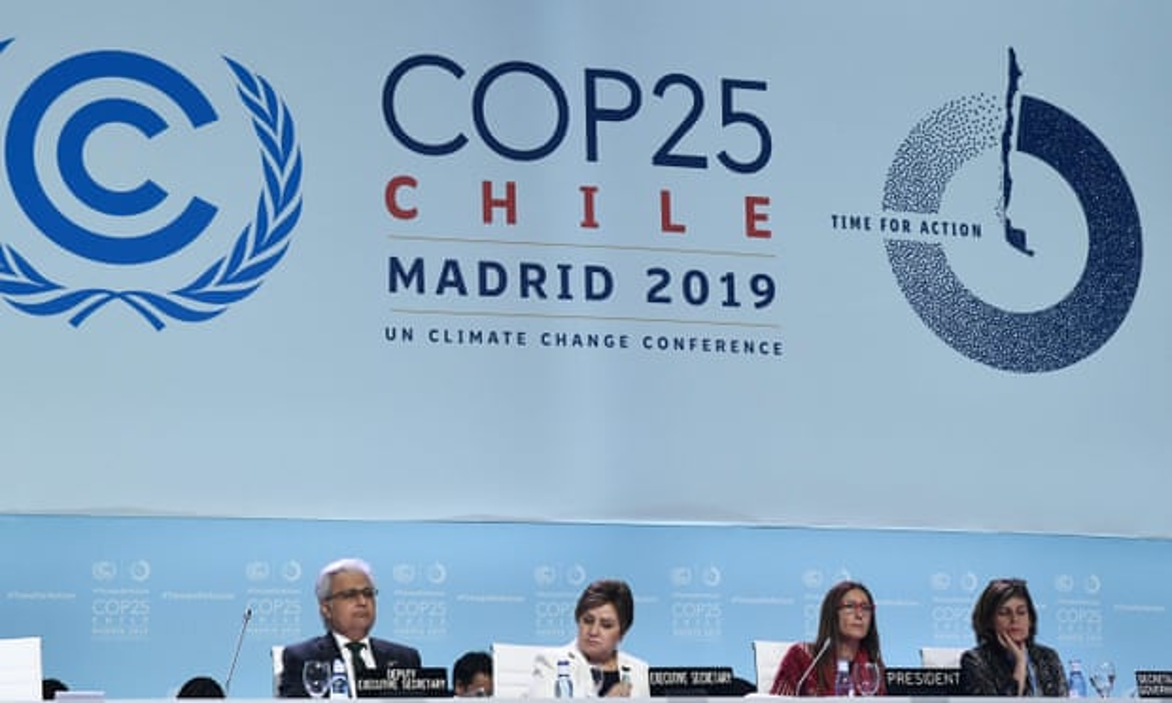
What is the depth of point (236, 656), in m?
6.580
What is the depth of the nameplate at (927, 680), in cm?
583.6
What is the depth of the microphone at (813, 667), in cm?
662.9
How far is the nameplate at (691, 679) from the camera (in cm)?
562.9
